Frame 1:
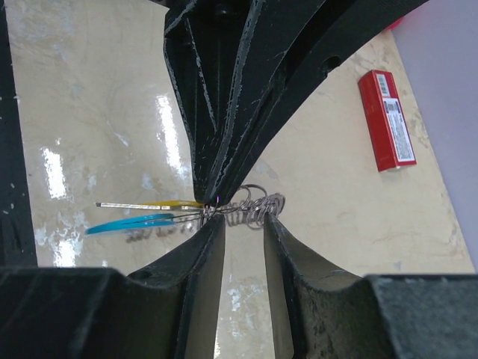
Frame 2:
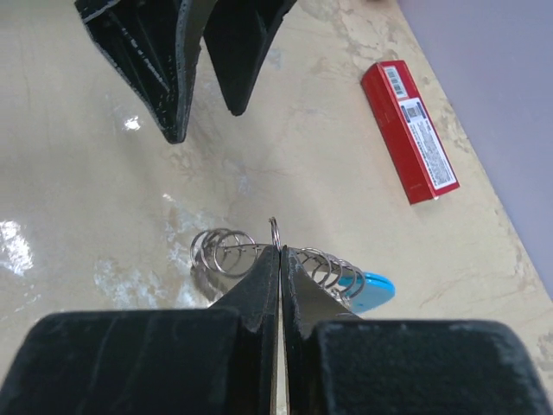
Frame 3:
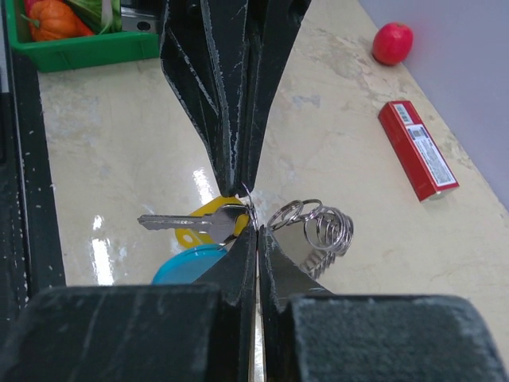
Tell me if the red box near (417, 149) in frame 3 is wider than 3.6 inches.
No.
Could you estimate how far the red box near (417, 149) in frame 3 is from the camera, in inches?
I'd say 20.6 inches.
